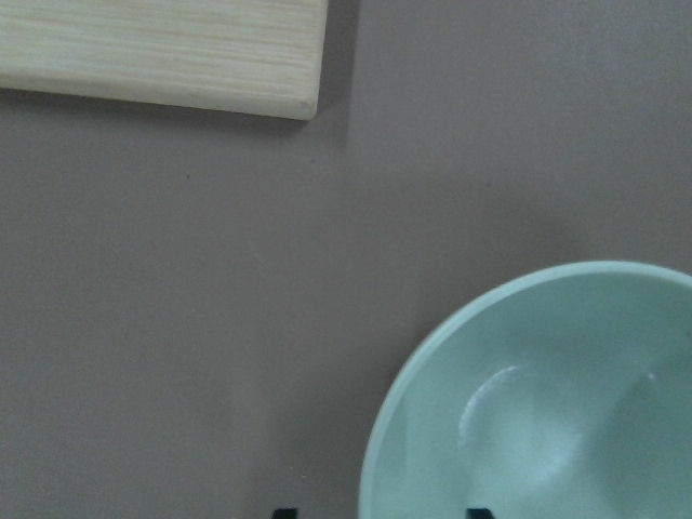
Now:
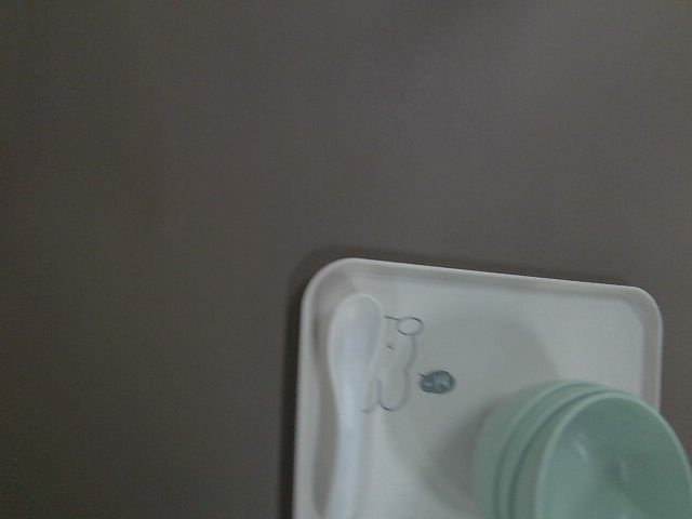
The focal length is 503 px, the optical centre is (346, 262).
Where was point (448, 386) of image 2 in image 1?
out of view
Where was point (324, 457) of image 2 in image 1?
out of view
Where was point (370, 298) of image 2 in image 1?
out of view
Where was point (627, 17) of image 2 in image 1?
out of view
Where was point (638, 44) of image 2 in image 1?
out of view
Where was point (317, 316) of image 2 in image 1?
out of view
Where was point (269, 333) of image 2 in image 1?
out of view
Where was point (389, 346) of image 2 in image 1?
out of view
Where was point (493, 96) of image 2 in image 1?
out of view
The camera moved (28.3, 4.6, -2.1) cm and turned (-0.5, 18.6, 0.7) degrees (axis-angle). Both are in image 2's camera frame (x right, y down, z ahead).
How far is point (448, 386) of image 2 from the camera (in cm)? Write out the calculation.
Match in image 1: out of view, so can't triangulate
Estimated depth ~ 35.7 cm
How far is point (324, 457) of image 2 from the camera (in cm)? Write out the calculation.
Match in image 1: out of view, so can't triangulate
Estimated depth ~ 31.7 cm
